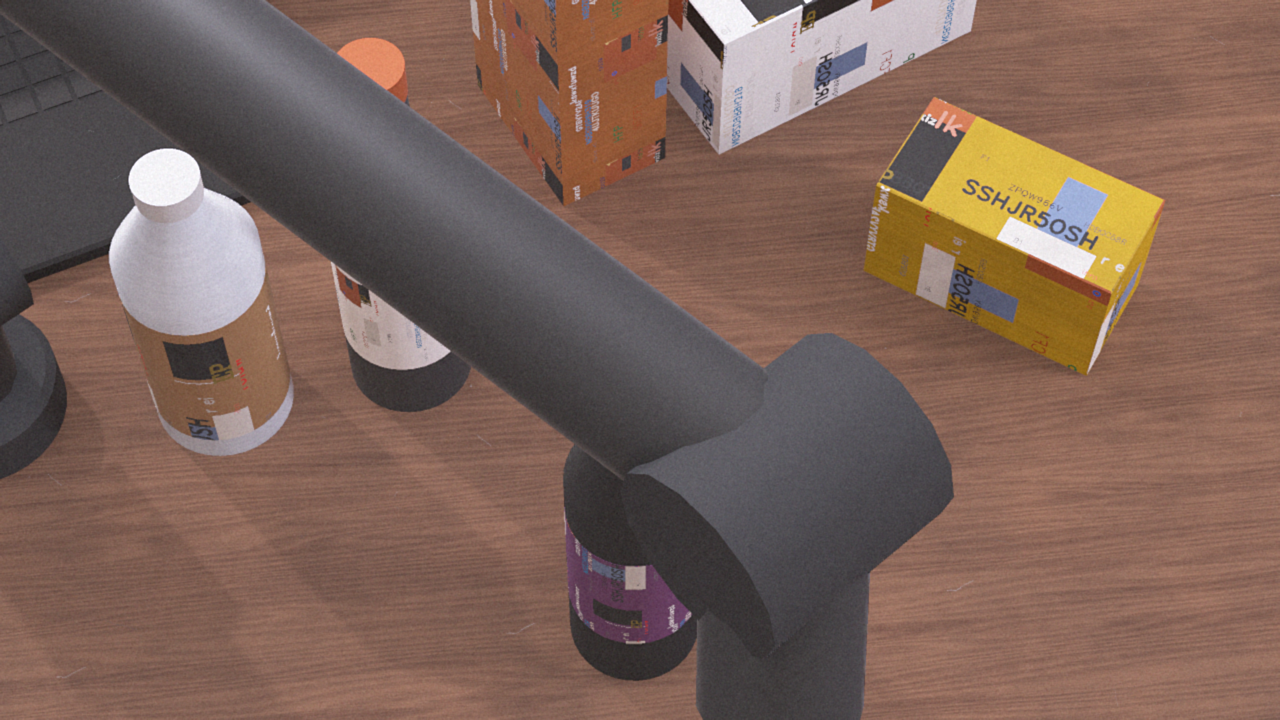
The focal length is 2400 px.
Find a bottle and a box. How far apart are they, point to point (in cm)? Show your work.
Bottle: pixel (200, 309), depth ≈ 105.7 cm
Box: pixel (1010, 234), depth ≈ 114.3 cm
Gap across the image ≈ 37.1 cm
Depth gap = 114.3 - 105.7 = 8.6 cm
Straight-line distance = √(gap across the image² + depth gap²) = √(37.1² + 8.6²) = 38.1 cm
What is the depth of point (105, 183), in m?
1.235
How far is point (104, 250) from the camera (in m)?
1.220
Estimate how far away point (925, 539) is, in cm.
114.1
